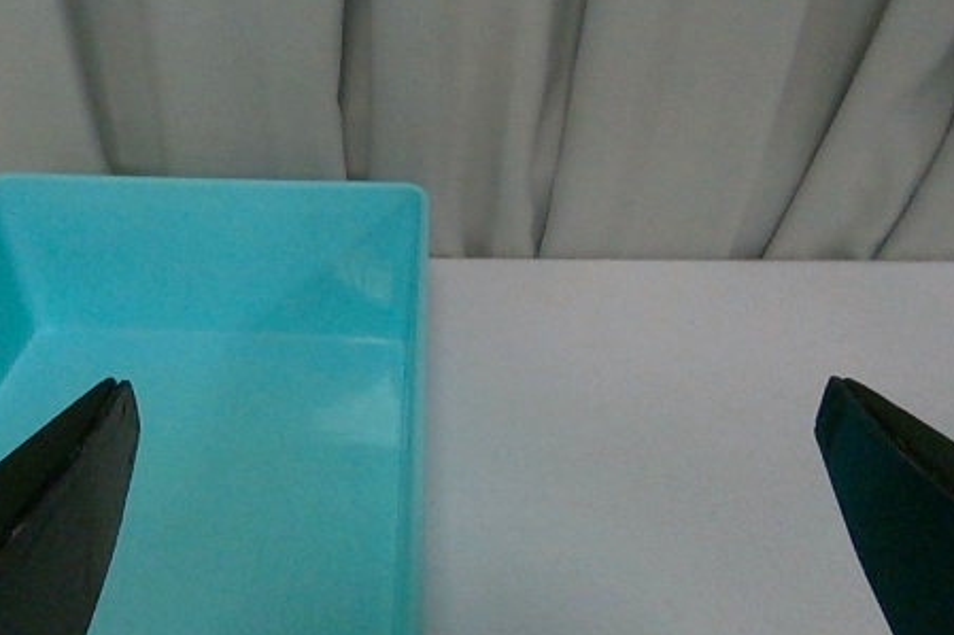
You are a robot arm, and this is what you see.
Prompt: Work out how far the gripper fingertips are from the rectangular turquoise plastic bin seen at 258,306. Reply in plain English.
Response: The distance separating the rectangular turquoise plastic bin seen at 258,306 from the fingertips is 39.3cm.

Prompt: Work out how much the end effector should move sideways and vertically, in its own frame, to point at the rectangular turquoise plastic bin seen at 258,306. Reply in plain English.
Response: The in-plane displacement from the gripper axis to the rectangular turquoise plastic bin seen at 258,306 amounts to 8.2cm to the left and 22.2cm down.

